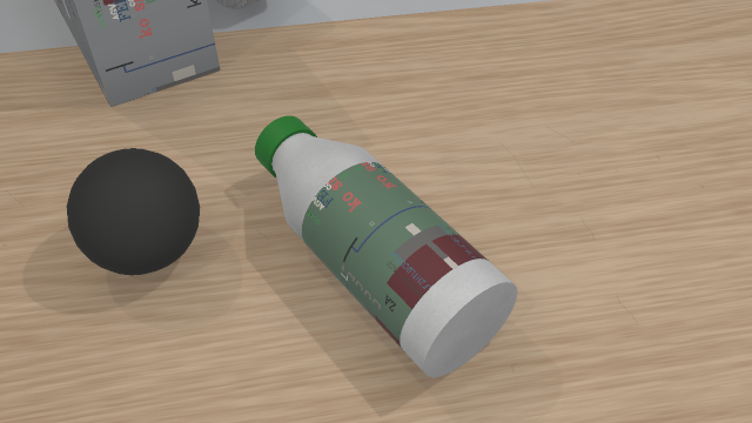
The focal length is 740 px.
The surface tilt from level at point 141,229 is 62 degrees.
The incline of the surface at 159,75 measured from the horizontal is 90 degrees.
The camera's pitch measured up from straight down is 41 degrees.
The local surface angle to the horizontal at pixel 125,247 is 74 degrees.
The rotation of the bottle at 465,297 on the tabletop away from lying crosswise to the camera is 52 degrees.
